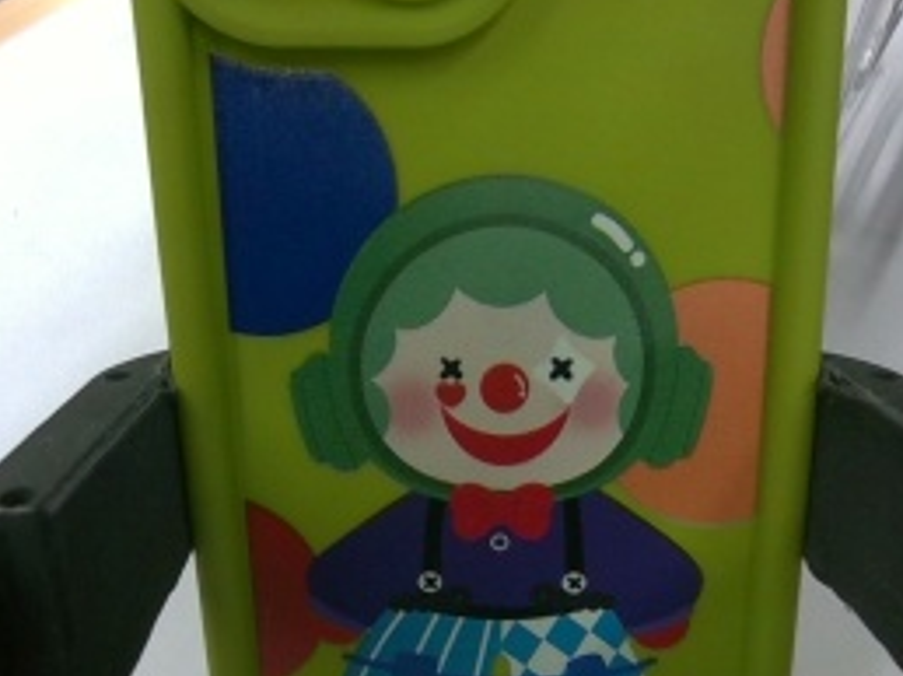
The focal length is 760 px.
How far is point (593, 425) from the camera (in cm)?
8.0
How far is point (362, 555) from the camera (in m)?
0.08
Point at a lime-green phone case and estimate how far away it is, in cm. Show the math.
Position in the image: (488, 145)
Opposite edges: (173, 339), (817, 339)
Apparent span = 817 − 173 = 644 px
Physical span ≈ 6.7 cm
Depth = focal length × physical span / apparent span = 760 × 6.7 / 644 = 7.9 cm
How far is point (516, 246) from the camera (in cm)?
7.7
